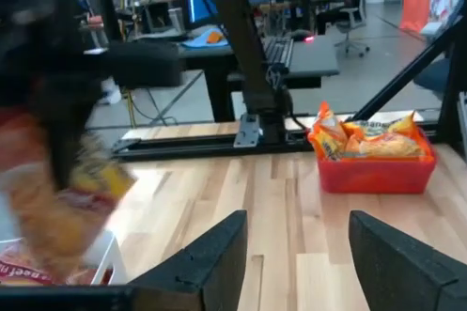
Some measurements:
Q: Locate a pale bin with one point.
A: [24, 266]
